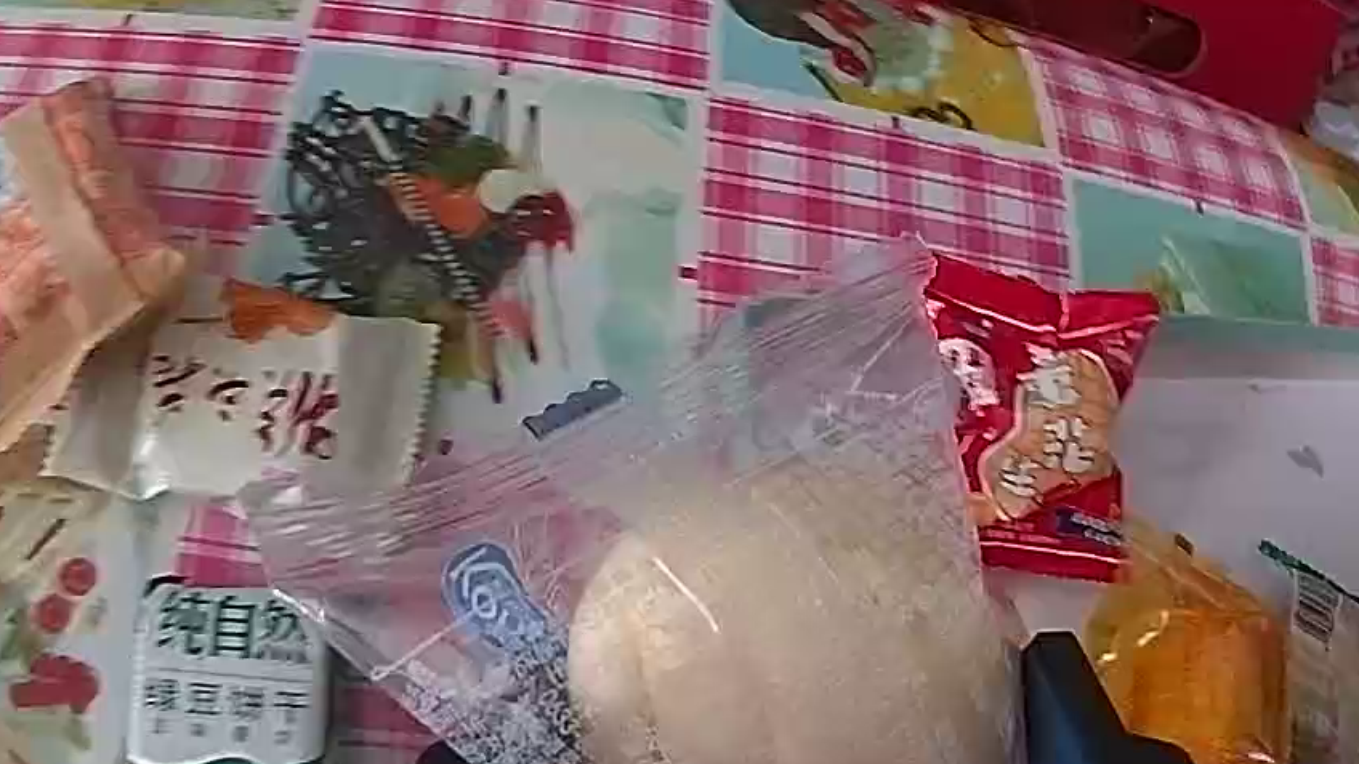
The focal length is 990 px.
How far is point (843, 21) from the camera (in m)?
0.321
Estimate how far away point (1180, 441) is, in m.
0.296
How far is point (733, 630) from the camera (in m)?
0.096
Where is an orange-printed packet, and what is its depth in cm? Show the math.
Location: (1044, 367)
Opposite edges: (1008, 567), (1044, 287)
Size in the image = sqrt((1044 - 1008)^2 + (567 - 287)^2) = 282 px
Real size: about 7.2 cm
Distance from the camera = focal length * real size / size in the image = 990 * 7.2 / 282 = 25.3 cm
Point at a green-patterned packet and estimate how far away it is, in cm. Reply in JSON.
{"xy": [225, 743], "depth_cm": 15.5}
